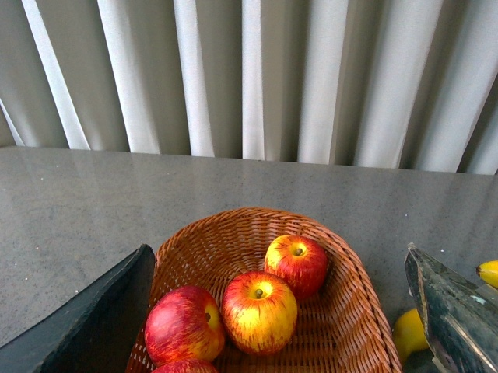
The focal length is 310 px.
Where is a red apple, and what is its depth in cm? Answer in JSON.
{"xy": [296, 258], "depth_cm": 33.5}
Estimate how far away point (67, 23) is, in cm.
57.9
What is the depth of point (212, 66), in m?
0.603
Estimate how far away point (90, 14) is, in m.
0.590
